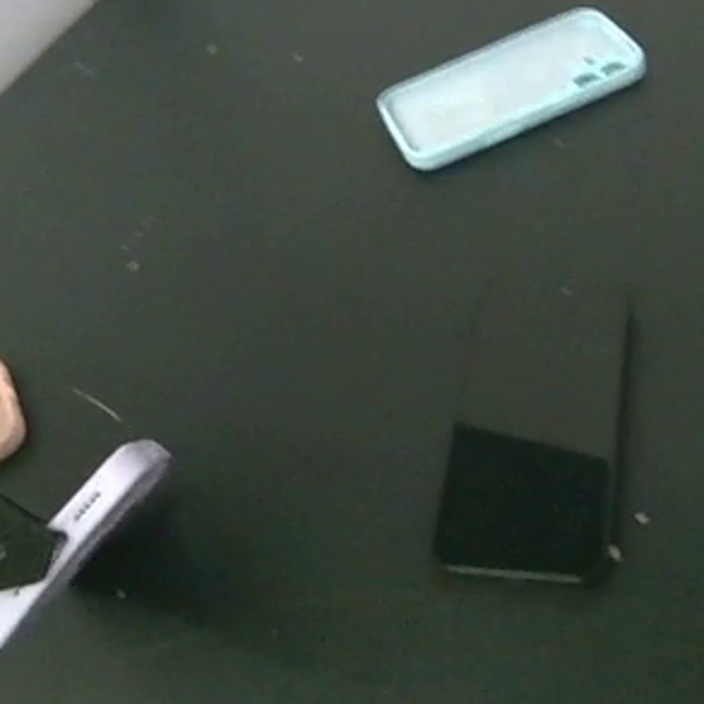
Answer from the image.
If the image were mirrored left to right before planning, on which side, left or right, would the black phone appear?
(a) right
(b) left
(b)
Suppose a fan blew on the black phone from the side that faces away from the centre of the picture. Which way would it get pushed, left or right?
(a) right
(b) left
(b)
